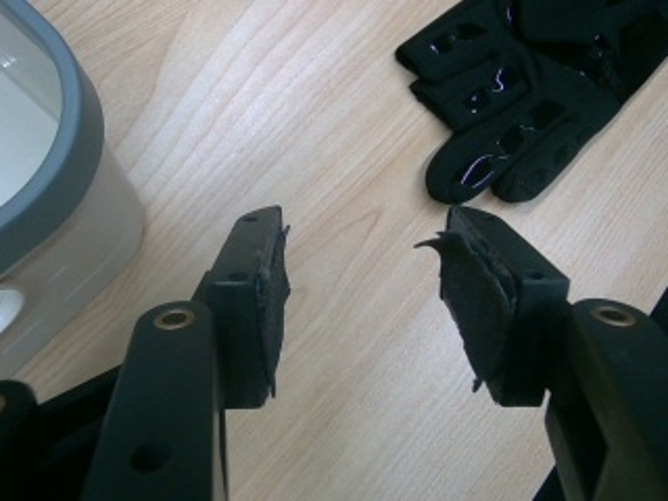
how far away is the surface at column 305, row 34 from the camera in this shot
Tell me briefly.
About 22.4 cm.
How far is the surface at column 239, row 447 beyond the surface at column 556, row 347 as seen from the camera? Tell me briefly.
The gap is 9.4 cm.
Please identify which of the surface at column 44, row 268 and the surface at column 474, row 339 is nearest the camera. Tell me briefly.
Looks like the surface at column 474, row 339.
